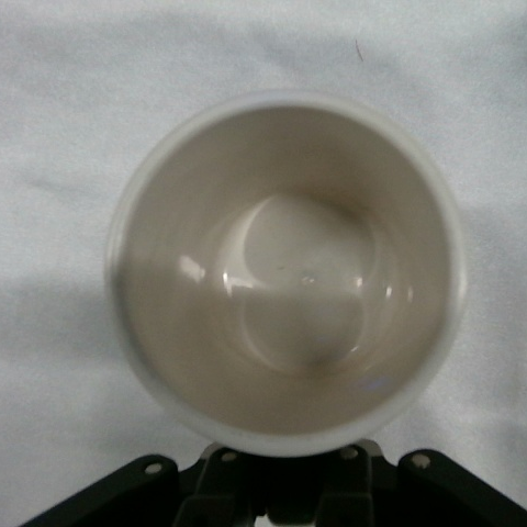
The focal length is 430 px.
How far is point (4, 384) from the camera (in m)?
0.189
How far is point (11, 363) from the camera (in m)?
0.190
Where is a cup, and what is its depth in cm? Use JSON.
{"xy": [287, 268], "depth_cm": 17.9}
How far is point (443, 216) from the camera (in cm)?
18.6
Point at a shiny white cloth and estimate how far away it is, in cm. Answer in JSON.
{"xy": [82, 82], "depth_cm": 20.5}
